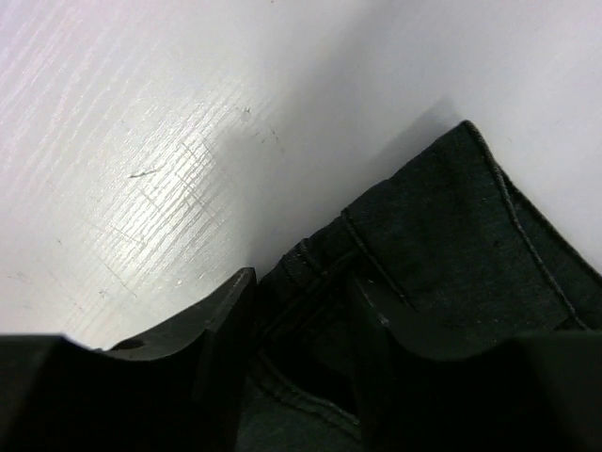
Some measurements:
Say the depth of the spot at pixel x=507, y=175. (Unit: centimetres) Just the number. 14.1
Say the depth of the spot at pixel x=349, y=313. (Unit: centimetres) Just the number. 13.9
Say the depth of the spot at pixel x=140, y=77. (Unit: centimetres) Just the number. 12.7
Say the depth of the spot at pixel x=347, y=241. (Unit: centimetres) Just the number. 13.7
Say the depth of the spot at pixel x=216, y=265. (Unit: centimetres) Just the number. 14.9
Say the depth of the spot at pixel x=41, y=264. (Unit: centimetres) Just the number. 14.6
